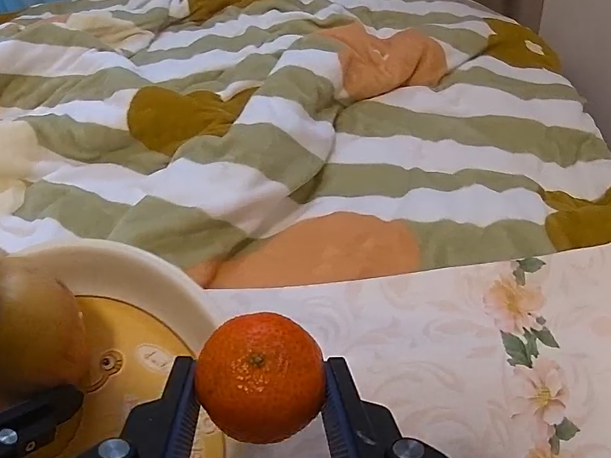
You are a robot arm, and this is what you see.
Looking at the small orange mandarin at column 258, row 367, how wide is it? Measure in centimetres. I'd say 3.5 cm.
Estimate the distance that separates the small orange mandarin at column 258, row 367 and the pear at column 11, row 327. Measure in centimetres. Looks like 10.8 cm.
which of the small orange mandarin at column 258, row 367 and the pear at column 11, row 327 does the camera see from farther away I think the pear.
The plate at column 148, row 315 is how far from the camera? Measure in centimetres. The depth is 20.6 cm.
